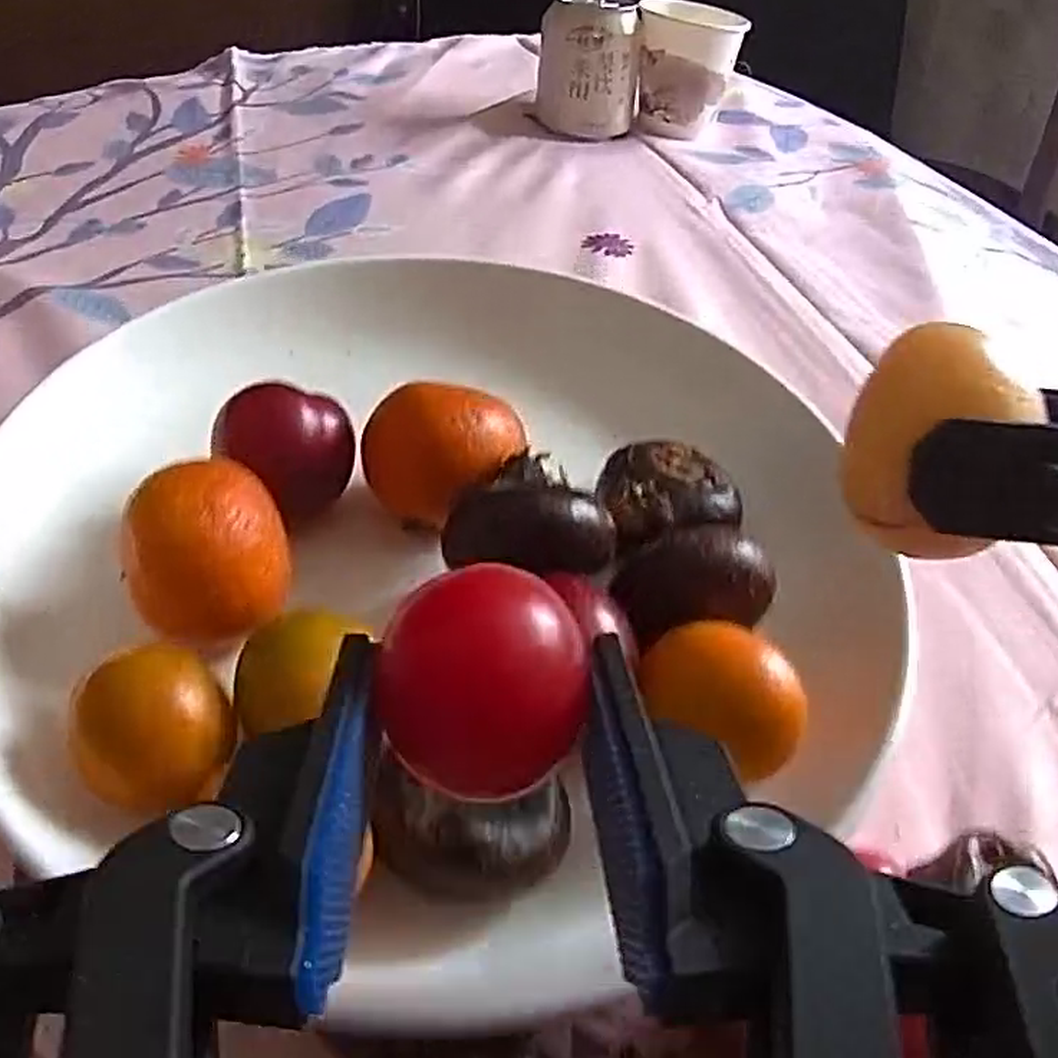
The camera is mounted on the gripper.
- Trimming the picture strip by strip from its top, does the paper cup survive longer than the yellow fruit at (938, 372)?
A) no
B) yes
- A
- Which side of the red tomato at (484, 676), left or right as the camera sees it, would you poke so that it slides farther from the dark brown fruit at (707, 573)?
A) left
B) right
- B
- Would the paper cup be on the right or left hand side of a person looking over the camera's shoulder?
A) right
B) left
- A
- Would the dark brown fruit at (707, 573) need a longer hook than the paper cup to pull it in to the camera?
A) yes
B) no
- B
- With the origin at the dark brown fruit at (707, 573) and x increasing to the left in the image, is the red tomato at (484, 676)'s x coordinate positive or negative?
A) negative
B) positive
- B
- Would placing the red tomato at (484, 676) require less free space than placing the paper cup?
A) no
B) yes
- B
